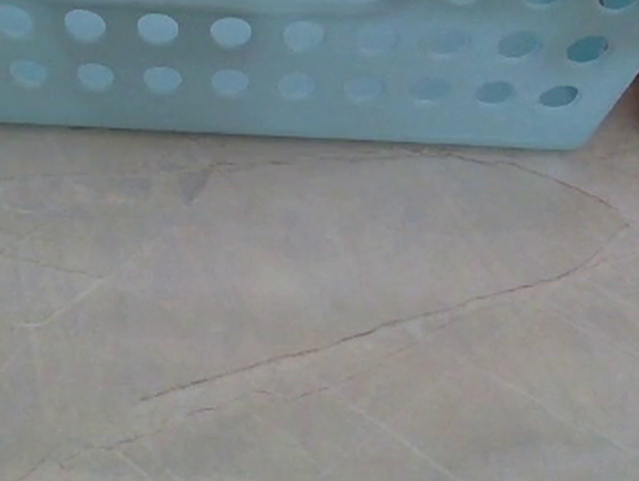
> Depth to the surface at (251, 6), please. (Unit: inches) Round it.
6 inches.
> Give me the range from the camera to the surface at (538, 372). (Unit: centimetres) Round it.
16 centimetres.
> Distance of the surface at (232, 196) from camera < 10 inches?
Yes.
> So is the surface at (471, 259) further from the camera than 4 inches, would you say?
Yes.
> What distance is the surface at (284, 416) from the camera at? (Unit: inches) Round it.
6 inches.
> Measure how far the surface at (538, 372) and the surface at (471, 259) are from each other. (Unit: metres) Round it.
0.03 metres.
